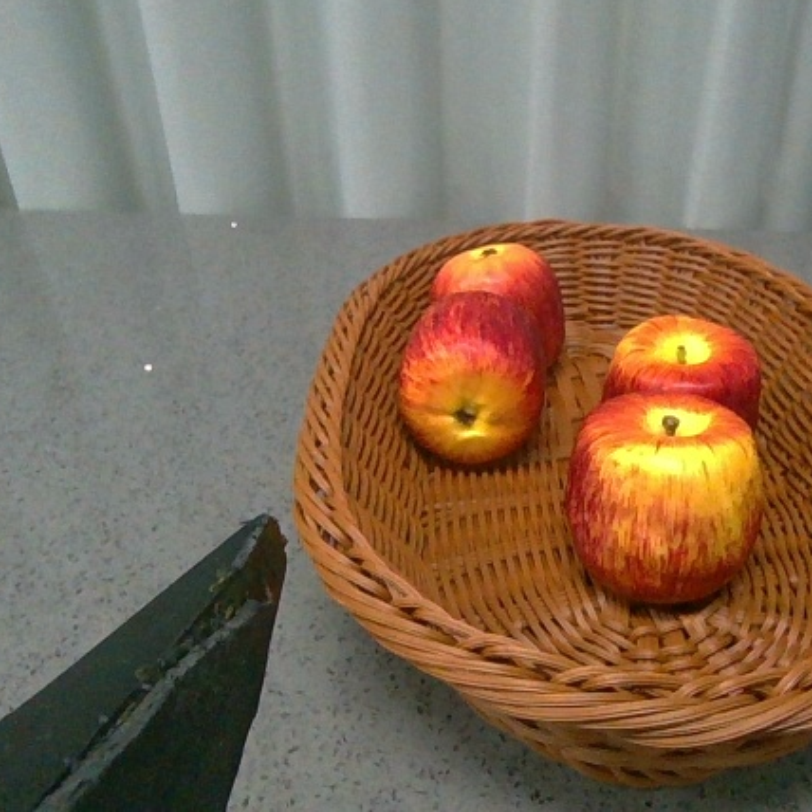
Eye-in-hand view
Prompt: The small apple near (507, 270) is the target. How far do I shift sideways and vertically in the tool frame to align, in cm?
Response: Left: 1.5 centimeters / down: 7.3 centimeters.

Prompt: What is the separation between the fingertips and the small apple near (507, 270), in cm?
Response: 27.5 centimeters.

